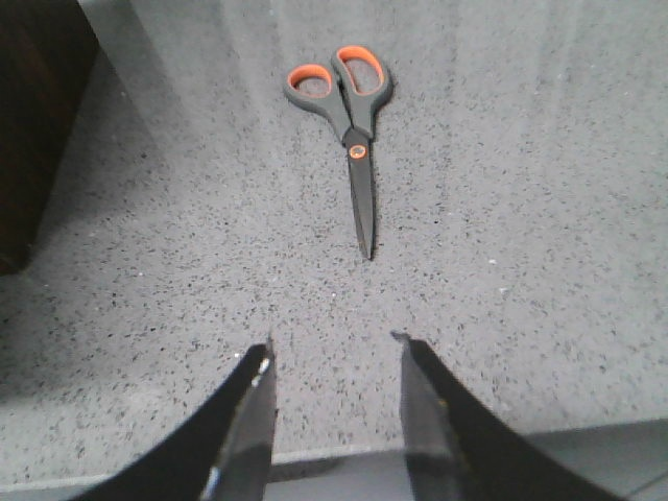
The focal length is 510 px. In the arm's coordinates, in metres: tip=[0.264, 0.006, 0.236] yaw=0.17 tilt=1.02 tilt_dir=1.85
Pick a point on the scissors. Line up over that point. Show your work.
Scissors: at (351, 115)
Going straight down, the gripper lands at: (393, 494)
Error right in the picture: about -0.007 m
Error up in the picture: about 0.240 m
Picture right, in the arm's axes = (cos(yaw), sin(yaw)) = (cos(0.17), sin(0.17)) = (0.986, 0.169)
Picture up, in the arm's axes = (-sin(yaw), cos(yaw)) = (-0.169, 0.986)
Move = error right * picture right + error up * picture up = -0.007 * (0.986, 0.169) + 0.240 * (-0.169, 0.986) = (-0.047, 0.235) m
Target = tip + move = (0.264, 0.006) + (-0.047, 0.235) = (0.217, 0.241) m
Length of the move = sqrt((-0.047)^2 + 0.235^2) = 0.240 m
Lined up before moving (within 0.02 m)? 0.240 >= 0.02, so no
